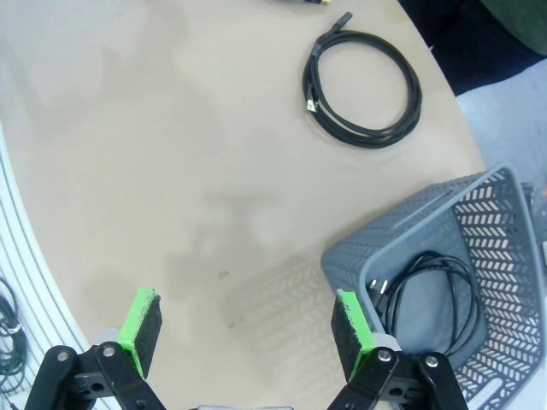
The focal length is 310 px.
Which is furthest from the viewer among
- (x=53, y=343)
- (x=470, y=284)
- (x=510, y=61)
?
(x=510, y=61)

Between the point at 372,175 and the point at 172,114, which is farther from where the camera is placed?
the point at 372,175

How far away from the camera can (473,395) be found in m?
0.311

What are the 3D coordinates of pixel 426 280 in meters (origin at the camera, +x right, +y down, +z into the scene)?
(0.201, 0.090, 0.369)

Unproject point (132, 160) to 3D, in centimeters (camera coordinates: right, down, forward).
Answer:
(-15.6, -5.7, 31.4)

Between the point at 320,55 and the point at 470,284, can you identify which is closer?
the point at 320,55

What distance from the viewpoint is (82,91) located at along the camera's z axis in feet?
0.994

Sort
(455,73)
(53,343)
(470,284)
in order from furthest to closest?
(455,73) → (470,284) → (53,343)

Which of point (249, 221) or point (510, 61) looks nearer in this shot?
point (249, 221)

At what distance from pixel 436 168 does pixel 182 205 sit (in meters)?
0.327

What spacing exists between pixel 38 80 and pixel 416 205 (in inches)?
19.13

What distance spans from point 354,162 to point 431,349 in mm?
284

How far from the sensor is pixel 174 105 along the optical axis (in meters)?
0.323

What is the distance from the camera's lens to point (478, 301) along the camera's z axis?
364 mm

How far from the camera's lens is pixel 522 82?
5.013 feet

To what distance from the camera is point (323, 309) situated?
348 millimetres

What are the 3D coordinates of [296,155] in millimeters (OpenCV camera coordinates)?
(25, -63, 346)

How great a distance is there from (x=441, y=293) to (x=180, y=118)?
400mm

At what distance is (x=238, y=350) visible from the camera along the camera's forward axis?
33.1 cm

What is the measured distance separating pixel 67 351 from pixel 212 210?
10.12 inches

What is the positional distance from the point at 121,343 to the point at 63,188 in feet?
0.967

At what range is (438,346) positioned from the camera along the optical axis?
0.373 metres

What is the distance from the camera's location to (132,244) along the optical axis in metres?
0.313
